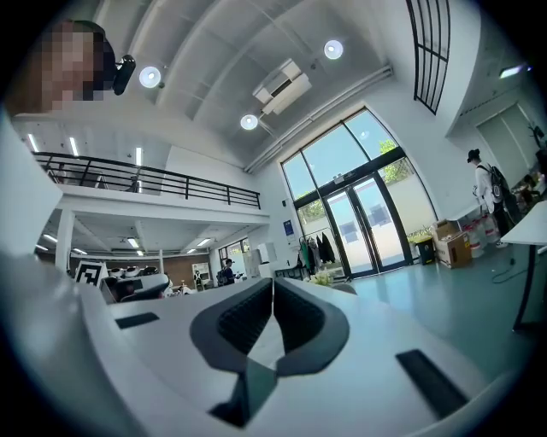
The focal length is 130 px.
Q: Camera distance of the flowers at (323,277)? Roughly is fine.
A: The distance between the lens and the flowers at (323,277) is 0.8m.
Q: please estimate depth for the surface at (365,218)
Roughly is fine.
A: The distance between the camera and the surface at (365,218) comes out to 3.0m.
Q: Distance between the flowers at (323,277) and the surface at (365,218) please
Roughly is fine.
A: The real-world distance between the flowers at (323,277) and the surface at (365,218) is approximately 3.1m.
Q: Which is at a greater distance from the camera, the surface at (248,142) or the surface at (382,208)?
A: Of the two, the surface at (248,142) and the surface at (382,208), the farther is the surface at (248,142).
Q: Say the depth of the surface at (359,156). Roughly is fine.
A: The camera sees the surface at (359,156) at a depth of 3.1m.
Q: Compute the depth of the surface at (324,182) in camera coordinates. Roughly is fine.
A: Looking through the camera, the surface at (324,182) is about 3.8m away.
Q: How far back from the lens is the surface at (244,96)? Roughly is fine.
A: The surface at (244,96) sits 3.3m from the camera.
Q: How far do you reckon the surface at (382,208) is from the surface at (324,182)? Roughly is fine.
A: Between the surface at (382,208) and the surface at (324,182), the distance is 1.8m.
